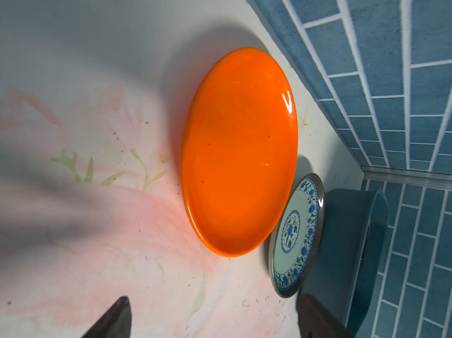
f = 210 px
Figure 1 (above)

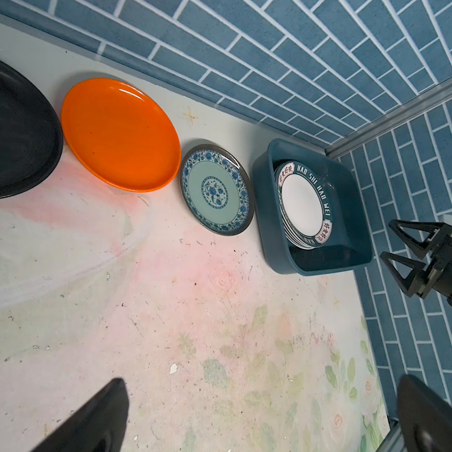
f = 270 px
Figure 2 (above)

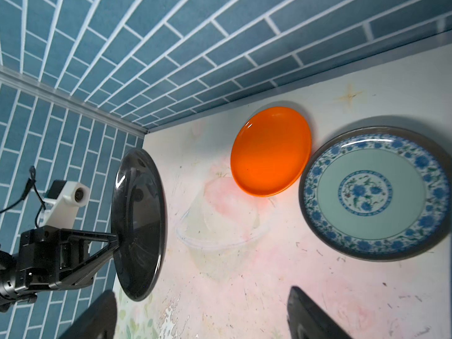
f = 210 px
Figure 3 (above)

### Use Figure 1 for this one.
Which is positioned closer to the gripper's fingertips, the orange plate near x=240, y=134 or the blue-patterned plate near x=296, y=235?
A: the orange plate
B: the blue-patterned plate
A

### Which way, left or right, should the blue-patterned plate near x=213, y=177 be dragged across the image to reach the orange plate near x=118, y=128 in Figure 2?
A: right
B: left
B

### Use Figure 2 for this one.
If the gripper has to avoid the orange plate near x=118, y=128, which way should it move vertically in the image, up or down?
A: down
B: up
A

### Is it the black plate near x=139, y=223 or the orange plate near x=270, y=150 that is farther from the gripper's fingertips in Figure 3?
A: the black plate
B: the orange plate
B

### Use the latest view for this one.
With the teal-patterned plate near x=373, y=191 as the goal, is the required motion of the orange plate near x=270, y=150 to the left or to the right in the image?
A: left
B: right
B

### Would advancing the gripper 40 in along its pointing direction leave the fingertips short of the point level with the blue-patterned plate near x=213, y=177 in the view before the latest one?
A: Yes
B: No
B

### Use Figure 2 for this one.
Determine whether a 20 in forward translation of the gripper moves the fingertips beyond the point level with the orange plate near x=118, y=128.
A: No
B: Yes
B

